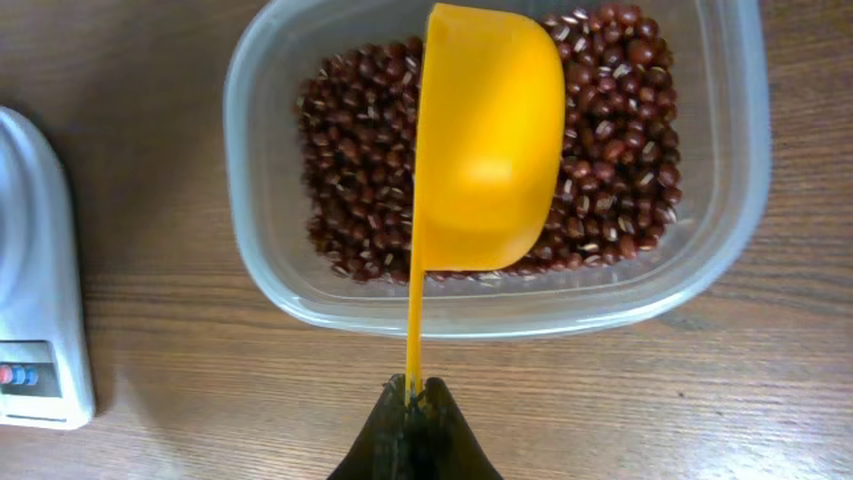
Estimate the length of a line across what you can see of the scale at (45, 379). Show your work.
Real size ~ 18.9 cm
Opposite edges: (47, 143), (47, 427)
Size in pixels = 427 - 143 = 284 px
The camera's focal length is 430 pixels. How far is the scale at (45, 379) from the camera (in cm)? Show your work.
Distance = focal length * real size / size in pixels = 430 * 18.9 / 284 = 28.6 cm
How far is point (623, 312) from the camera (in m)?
0.115
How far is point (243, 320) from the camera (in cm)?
24.8
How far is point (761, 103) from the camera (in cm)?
10.1
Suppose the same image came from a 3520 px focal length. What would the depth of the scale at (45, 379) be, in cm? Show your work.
Distance = focal length * real size / size in pixels = 3520 * 18.9 / 284 = 234.3 cm
